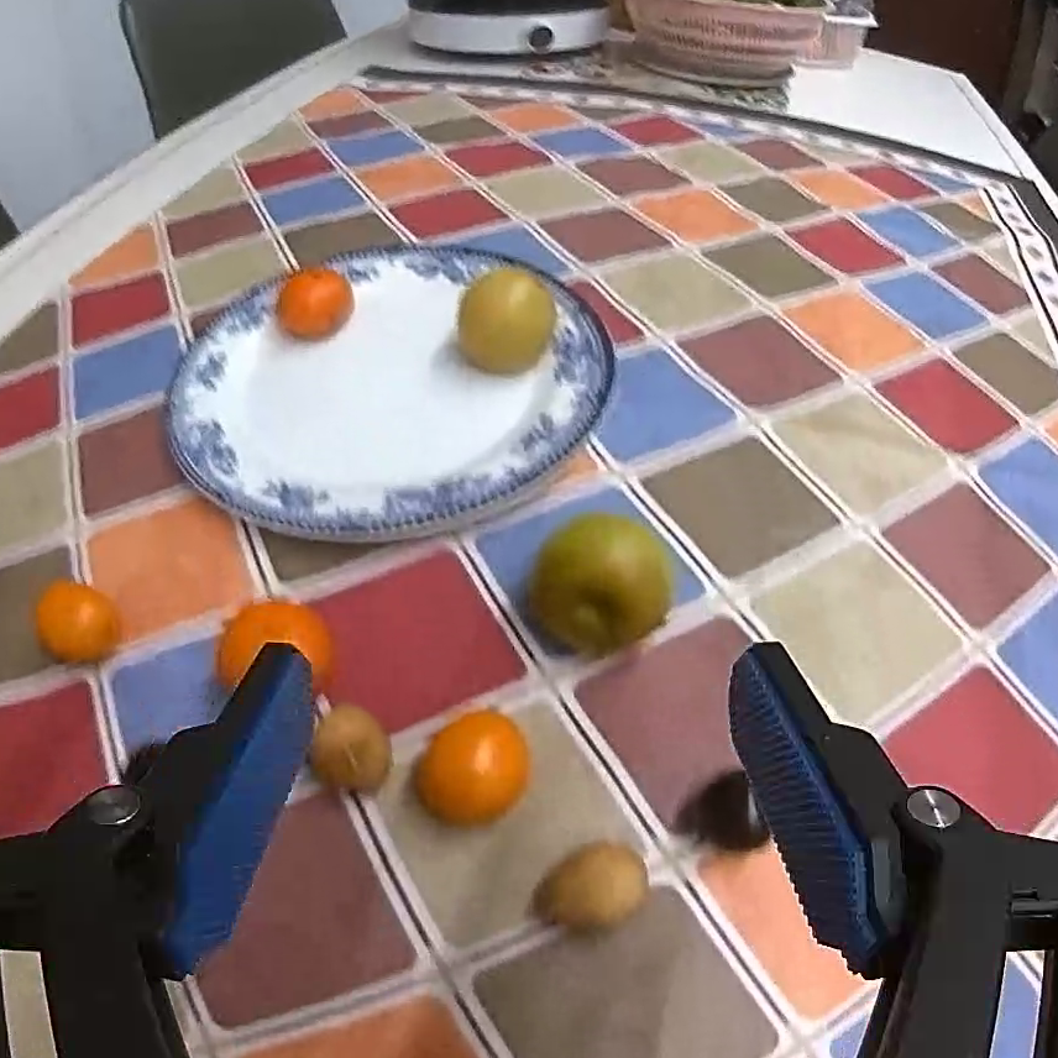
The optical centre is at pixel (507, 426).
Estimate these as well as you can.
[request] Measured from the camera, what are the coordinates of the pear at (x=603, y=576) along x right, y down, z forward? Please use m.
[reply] (0.026, 0.040, 0.238)
